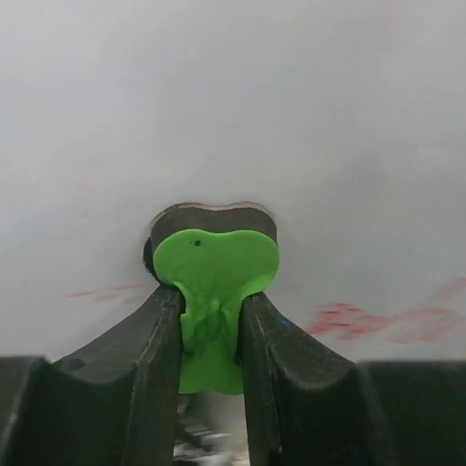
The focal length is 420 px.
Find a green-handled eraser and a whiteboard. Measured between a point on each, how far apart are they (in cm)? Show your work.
Green-handled eraser: pixel (215, 251), depth ~ 11.9 cm
Whiteboard: pixel (417, 123), depth ~ 12.3 cm
Difference across the image ~ 7.1 cm
Depth difference = 12.3 - 11.9 = 0.4 cm
Total distance = sqrt(difference across the image**2 + depth difference**2) = sqrt(7.1**2 + 0.4**2) = 7.1 cm
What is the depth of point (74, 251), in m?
0.132
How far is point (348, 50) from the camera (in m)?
0.109
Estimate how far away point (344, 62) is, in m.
0.110
